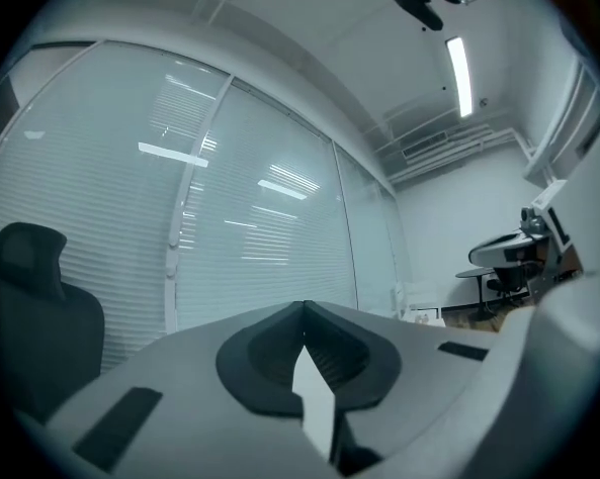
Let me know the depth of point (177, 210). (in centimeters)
46.0

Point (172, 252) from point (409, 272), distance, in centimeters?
317.3

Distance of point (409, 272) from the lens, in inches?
94.5

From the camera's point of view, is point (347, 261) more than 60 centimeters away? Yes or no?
yes

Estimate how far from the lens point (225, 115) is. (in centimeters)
64.6

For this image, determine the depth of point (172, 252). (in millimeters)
431

